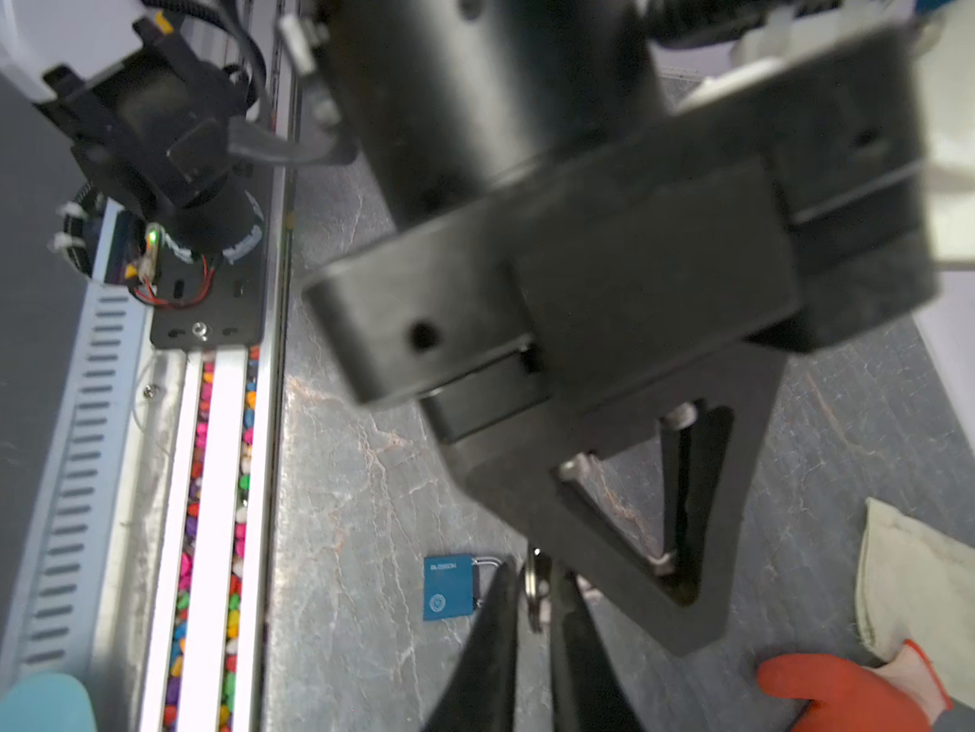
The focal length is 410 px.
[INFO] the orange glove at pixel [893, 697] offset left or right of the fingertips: 291 millimeters right
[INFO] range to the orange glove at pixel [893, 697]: 328 millimeters
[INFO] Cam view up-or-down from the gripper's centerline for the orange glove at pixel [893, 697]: down
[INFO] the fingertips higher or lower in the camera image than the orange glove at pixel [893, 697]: higher
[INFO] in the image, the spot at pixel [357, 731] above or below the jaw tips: below
